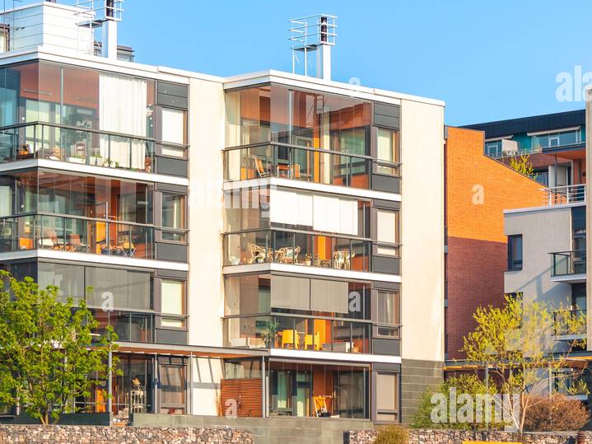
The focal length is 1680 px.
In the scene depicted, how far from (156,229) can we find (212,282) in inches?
123

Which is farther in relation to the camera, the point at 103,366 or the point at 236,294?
the point at 236,294

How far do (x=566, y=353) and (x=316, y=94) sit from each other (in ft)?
44.3

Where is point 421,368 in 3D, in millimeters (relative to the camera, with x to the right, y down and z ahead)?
(4550, 5334, 61245)

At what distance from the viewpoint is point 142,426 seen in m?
49.3

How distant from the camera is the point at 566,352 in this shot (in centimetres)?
6318

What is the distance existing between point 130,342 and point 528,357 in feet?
47.0

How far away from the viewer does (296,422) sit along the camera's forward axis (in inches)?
2175

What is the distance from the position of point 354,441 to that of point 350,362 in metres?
16.4

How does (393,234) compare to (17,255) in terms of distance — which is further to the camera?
(393,234)

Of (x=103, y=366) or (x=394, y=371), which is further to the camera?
(x=394, y=371)

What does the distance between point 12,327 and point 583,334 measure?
79.8 feet

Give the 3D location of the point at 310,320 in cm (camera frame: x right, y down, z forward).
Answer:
(51, 339, 5804)

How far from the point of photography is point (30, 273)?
51.9 meters

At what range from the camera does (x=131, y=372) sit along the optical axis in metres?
54.7

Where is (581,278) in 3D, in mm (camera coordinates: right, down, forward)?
(10739, 2139, 63566)

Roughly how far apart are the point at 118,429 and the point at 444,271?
26557 millimetres

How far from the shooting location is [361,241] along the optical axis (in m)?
59.9

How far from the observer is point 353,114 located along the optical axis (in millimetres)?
60933

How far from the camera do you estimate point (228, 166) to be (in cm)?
5844

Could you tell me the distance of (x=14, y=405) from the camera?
4943 cm
